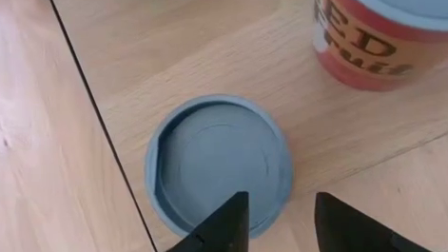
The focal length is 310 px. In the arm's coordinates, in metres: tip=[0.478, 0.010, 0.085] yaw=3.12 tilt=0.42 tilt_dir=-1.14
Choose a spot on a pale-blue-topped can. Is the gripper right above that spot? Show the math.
Pale-blue-topped can: at (220, 165)
Where the gripper would land: (296, 188)
Offset right in the picture ≈ -0.029 m
Offset up in the picture ≈ 0.012 m
Picture right, in the arm's axes = (cos(yaw), sin(yaw)) = (cos(3.12), sin(3.12)) = (-1.000, 0.022)
Picture up, in the arm's axes = (-sin(yaw), cos(yaw)) = (-0.022, -1.000)
Move = offset right × picture right + offset up × picture up = -0.029 × (-1.000, 0.022) + 0.012 × (-0.022, -1.000) = (0.029, -0.013) m
Goal = tip + move = (0.478, 0.010) + (0.029, -0.013) = (0.507, -0.003) m
Length of the move = √(0.029² + (-0.013)²) = 0.032 m
Lined up (within 0.02 m)? 0.032 ≥ 0.02, so no
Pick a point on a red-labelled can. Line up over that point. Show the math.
Red-labelled can: at (420, 28)
Where the gripper would land: (296, 188)
Offset right in the picture ≈ 0.033 m
Offset up in the picture ≈ 0.046 m
Picture right, in the arm's axes = (cos(yaw), sin(yaw)) = (cos(3.12), sin(3.12)) = (-1.000, 0.022)
Picture up, in the arm's axes = (-sin(yaw), cos(yaw)) = (-0.022, -1.000)
Move = offset right × picture right + offset up × picture up = 0.033 × (-1.000, 0.022) + 0.046 × (-0.022, -1.000) = (-0.034, -0.045) m
Goal = tip + move = (0.478, 0.010) + (-0.034, -0.045) = (0.444, -0.035) m
Length of the move = √((-0.034)² + (-0.045)²) = 0.056 m
Already lined up (within 0.02 m)? 0.056 ≥ 0.02, so no
